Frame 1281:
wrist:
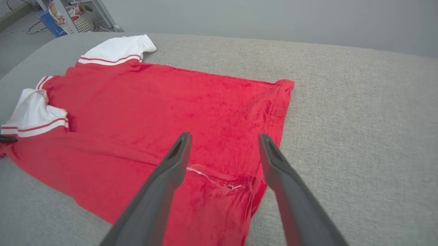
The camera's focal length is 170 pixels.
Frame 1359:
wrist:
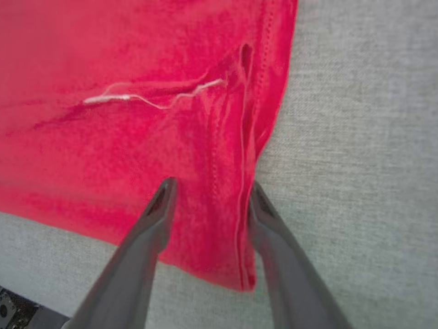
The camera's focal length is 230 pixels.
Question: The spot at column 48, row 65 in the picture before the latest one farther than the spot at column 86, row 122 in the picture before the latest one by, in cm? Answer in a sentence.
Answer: From the viewpoint, the spot at column 48, row 65 in the picture before the latest one is farther than the spot at column 86, row 122 in the picture before the latest one by approximately 13.6 centimetres.

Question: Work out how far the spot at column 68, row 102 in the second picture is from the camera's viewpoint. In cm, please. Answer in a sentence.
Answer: The spot at column 68, row 102 in the second picture appears at a camera distance of 13.0 centimetres.

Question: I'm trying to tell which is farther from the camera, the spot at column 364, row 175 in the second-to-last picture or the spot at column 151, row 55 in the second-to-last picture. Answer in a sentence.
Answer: Of the spot at column 364, row 175 in the second-to-last picture and the spot at column 151, row 55 in the second-to-last picture, the camera is farther from the spot at column 151, row 55 in the second-to-last picture.

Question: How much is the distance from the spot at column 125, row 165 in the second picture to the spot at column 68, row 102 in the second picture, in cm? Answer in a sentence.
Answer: The spot at column 68, row 102 in the second picture lies at a distance from the spot at column 125, row 165 in the second picture of about 5.6 centimetres.

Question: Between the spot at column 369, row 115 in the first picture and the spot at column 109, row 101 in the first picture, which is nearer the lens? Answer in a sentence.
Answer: Between the spot at column 369, row 115 in the first picture and the spot at column 109, row 101 in the first picture, the nearer to the camera turns out to be the spot at column 369, row 115 in the first picture.

